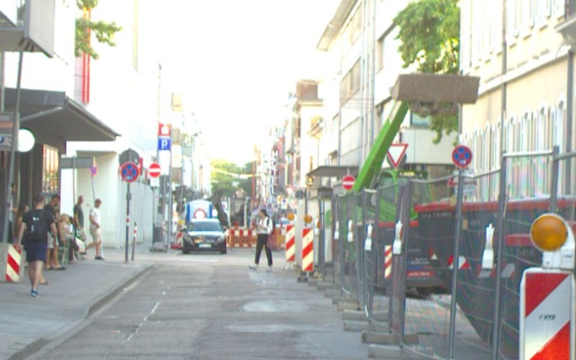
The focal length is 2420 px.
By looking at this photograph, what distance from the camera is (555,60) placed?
54839mm

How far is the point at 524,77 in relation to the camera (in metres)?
59.9

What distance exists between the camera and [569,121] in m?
51.3

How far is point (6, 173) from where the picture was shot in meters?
48.4

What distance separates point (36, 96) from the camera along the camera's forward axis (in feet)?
162
